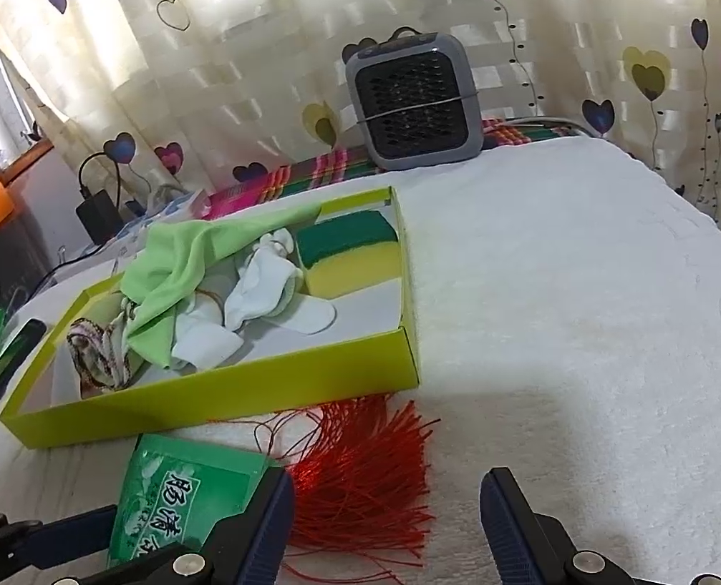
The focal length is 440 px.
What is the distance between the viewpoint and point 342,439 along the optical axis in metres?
0.171

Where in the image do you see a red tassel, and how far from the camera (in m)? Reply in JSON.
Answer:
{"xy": [366, 495], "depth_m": 0.144}

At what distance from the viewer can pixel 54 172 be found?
0.575m

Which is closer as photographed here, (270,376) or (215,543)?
(215,543)

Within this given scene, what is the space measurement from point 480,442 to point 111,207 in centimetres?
58.4

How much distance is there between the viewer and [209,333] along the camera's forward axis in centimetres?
21.9

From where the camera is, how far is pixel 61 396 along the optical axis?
235 millimetres

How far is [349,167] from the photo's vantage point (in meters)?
0.504

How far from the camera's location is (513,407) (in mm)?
162

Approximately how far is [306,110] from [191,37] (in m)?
0.182

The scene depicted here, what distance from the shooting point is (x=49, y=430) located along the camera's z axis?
0.697ft

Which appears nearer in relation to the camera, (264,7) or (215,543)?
(215,543)

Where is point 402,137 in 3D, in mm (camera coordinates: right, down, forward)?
(39, -152, 409)

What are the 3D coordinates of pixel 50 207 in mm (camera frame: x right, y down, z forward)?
(-526, -170, 609)

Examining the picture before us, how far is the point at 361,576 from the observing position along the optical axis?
4.84 inches

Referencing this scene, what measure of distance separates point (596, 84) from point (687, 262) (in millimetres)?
339

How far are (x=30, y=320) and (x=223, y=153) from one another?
32.5 centimetres

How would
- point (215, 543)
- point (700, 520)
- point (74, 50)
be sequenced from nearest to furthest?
1. point (215, 543)
2. point (700, 520)
3. point (74, 50)
